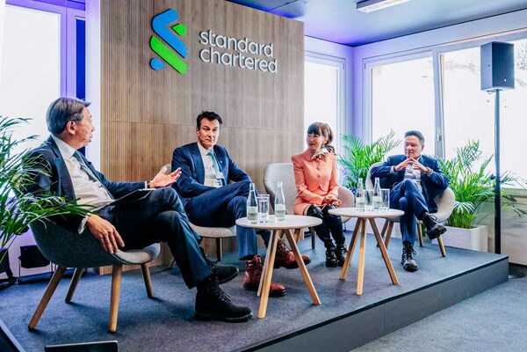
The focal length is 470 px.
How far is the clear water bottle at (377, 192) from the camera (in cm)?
352.0
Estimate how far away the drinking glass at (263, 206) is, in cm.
287.7
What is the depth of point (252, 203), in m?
2.844
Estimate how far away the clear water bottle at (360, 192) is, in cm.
353.9
